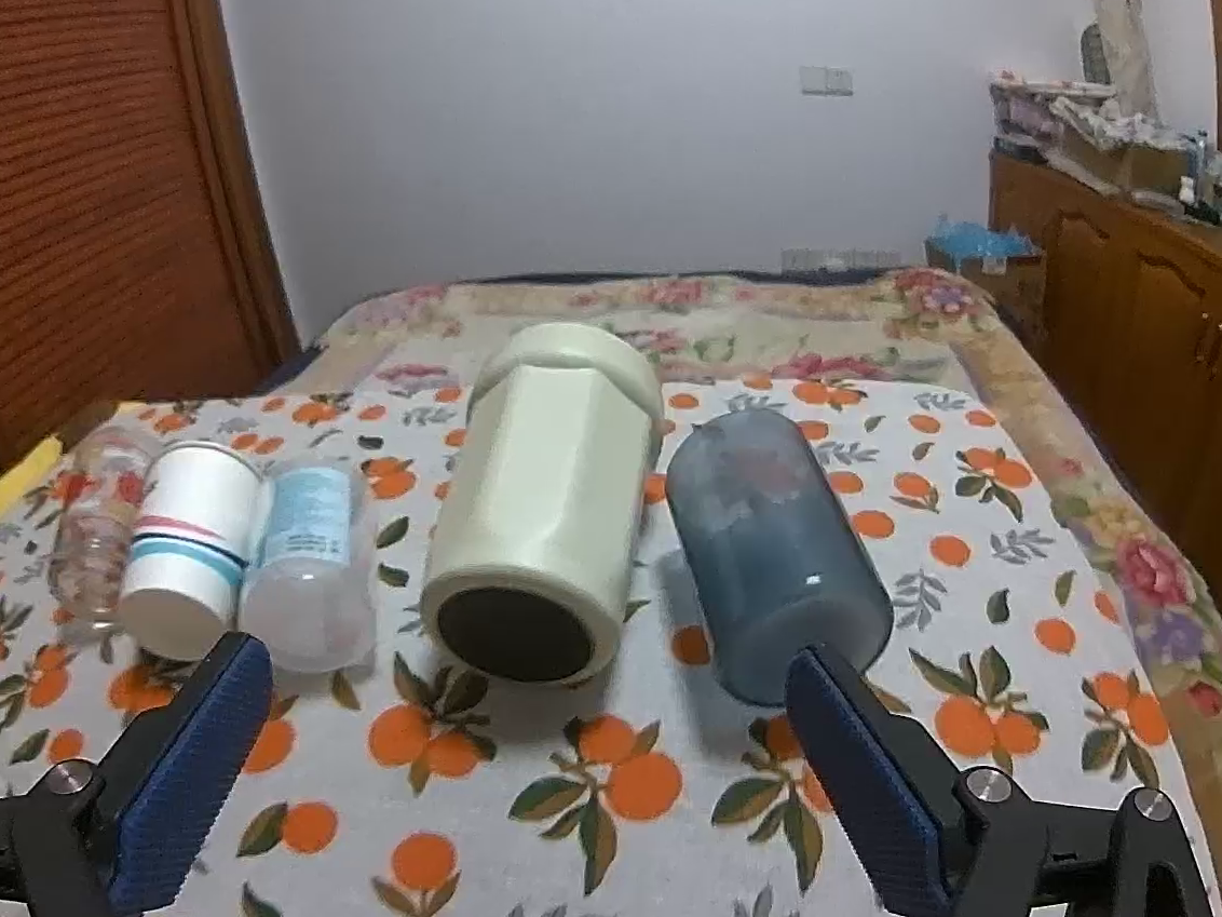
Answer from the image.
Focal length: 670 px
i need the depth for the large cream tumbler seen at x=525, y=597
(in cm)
It's 20.3 centimeters away.
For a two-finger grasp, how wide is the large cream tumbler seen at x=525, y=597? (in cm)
About 6.7 centimeters across.
